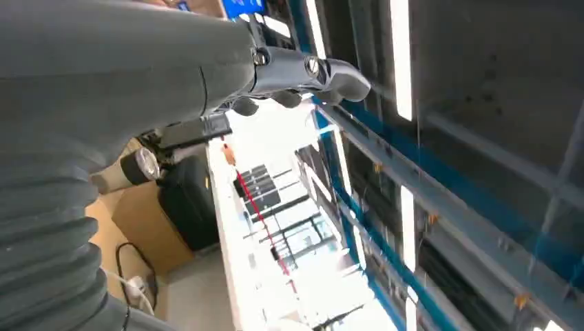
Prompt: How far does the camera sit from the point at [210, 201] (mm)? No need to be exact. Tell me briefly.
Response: Around 911 mm.

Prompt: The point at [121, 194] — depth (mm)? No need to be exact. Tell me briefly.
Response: Estimated at 880 mm.

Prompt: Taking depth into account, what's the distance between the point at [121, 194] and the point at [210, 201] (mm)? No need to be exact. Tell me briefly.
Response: ~259 mm

